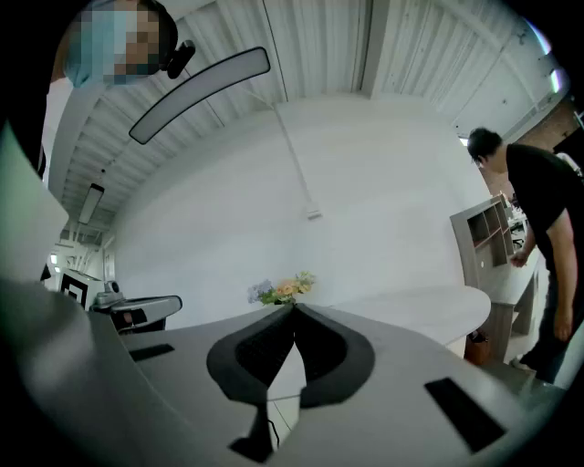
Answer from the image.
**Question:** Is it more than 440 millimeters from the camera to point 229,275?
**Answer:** yes

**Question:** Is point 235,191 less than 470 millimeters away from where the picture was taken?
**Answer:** no

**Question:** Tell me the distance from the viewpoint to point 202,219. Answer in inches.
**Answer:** 40.2 inches

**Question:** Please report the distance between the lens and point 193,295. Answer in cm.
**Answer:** 90.9 centimeters

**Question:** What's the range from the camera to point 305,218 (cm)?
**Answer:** 88.8 centimeters

